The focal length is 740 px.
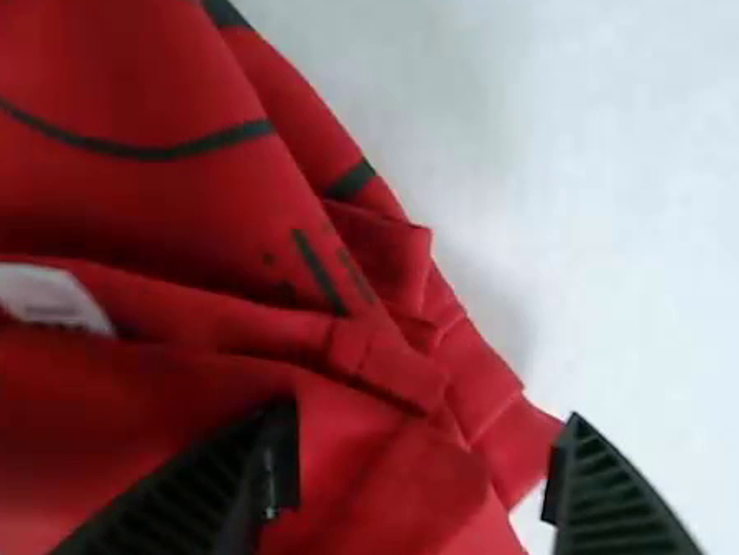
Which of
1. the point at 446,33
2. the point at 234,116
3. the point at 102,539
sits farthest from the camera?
the point at 446,33

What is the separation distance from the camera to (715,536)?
187mm

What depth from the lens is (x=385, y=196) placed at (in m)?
0.150

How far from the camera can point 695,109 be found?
0.167 m

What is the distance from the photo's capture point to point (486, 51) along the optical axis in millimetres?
159

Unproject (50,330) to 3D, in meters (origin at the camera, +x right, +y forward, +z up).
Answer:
(-0.058, 0.132, -0.009)

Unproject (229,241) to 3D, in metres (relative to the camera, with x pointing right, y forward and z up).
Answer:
(-0.026, 0.135, 0.007)

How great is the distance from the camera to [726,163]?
171 millimetres

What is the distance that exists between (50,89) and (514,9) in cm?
9.3

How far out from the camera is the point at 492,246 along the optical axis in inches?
6.54

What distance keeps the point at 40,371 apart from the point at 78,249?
2.4 centimetres

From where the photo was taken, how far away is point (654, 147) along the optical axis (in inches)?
6.59

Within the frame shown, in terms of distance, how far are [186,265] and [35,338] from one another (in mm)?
30

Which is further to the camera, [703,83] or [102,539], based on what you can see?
[703,83]

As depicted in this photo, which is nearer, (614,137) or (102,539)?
(102,539)

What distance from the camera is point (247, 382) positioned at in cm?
13.1

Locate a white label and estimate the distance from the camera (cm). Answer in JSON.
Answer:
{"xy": [43, 298], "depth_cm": 13.0}

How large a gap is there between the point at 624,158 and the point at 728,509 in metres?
0.092
